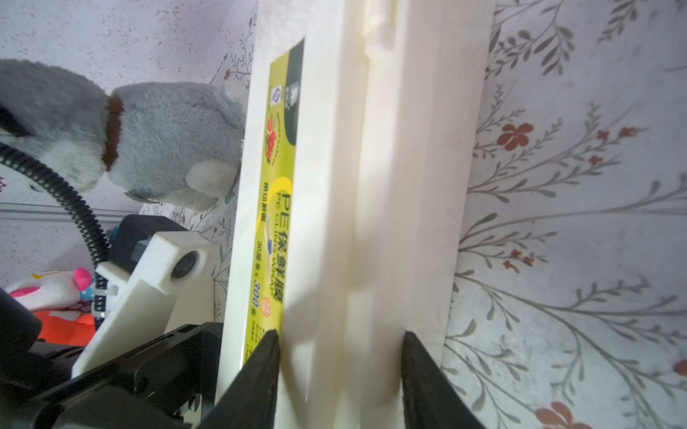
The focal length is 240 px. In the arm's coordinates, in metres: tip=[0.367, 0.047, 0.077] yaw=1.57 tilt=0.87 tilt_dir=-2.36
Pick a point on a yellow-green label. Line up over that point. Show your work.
Yellow-green label: at (270, 251)
Spot straight below the gripper: (341, 347)
Gap right in the image ≈ -0.030 m
Gap up in the image ≈ 0.035 m
Image right, in the arm's axes = (cos(yaw), sin(yaw)) = (cos(1.57), sin(1.57)) = (0.001, 1.000)
Image up, in the arm's axes = (-sin(yaw), cos(yaw)) = (-1.000, 0.001)
Move = gap right · image right + gap up · image up = -0.030 · (0.001, 1.000) + 0.035 · (-1.000, 0.001) = (-0.035, -0.030) m
New position = tip + move = (0.367, 0.047) + (-0.035, -0.030) = (0.332, 0.017) m
Length of the move = √((-0.035)² + (-0.030)²) = 0.046 m
Lined up to begin with (within 0.02 m)? 0.046 ≥ 0.02, so no
